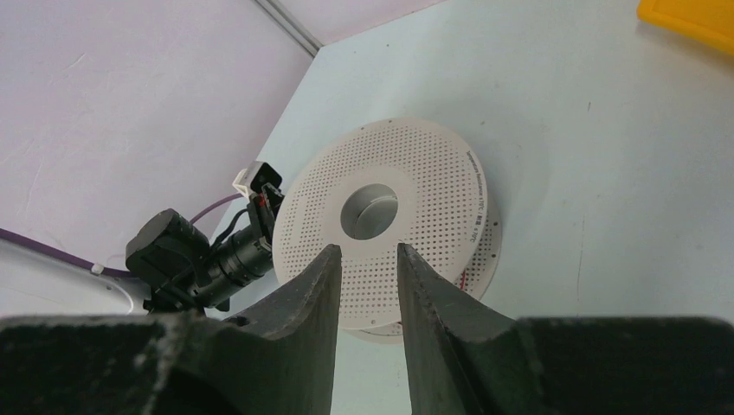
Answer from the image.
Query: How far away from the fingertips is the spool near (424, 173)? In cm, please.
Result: Around 18.1 cm to the spool near (424, 173).
